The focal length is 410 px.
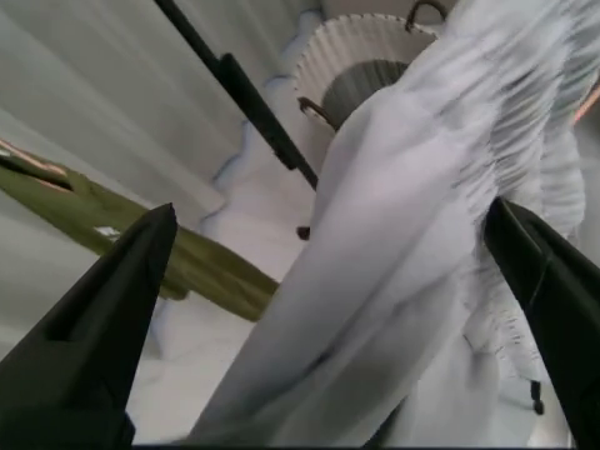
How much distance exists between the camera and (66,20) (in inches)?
38.31

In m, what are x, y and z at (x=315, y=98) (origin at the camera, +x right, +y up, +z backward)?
(0.042, 0.344, -1.100)

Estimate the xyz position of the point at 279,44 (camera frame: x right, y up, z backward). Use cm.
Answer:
(-8.9, 78.4, -175.8)

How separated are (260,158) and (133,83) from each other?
0.560m

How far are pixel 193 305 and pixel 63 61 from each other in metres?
0.846

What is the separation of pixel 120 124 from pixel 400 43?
782mm

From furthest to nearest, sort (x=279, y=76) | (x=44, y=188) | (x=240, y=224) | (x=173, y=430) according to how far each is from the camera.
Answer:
(x=279, y=76) > (x=240, y=224) > (x=173, y=430) > (x=44, y=188)

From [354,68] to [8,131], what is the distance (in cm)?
88.9

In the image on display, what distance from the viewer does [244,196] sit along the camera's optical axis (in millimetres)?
1537

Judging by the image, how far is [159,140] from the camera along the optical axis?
1.282 metres

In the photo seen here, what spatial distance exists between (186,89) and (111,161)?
391mm

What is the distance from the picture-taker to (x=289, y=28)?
70.69 inches

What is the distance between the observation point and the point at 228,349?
129.7 cm

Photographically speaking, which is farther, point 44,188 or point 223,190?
point 223,190

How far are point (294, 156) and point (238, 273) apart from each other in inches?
12.16

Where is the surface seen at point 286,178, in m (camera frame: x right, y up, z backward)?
(-0.048, 0.172, -1.502)

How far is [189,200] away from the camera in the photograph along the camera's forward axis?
55.37 inches

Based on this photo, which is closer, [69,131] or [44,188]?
[44,188]

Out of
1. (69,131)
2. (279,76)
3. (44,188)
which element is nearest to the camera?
(44,188)

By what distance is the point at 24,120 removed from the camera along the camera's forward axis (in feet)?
2.967

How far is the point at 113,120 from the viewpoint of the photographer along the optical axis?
1105 mm

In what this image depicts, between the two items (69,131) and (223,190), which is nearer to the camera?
(69,131)

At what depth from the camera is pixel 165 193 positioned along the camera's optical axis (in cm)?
129.4
